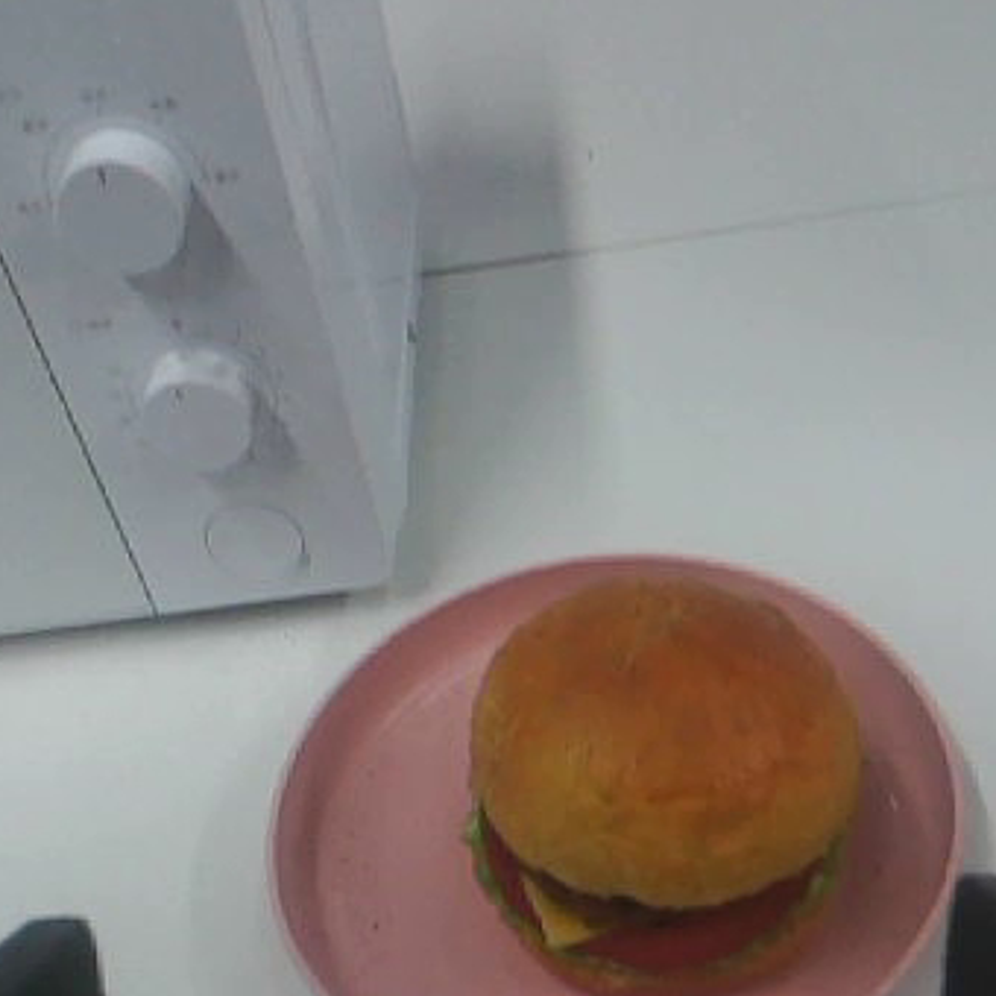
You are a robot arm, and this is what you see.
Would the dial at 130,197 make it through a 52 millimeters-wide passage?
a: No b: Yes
b
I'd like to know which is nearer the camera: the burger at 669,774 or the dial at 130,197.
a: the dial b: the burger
b
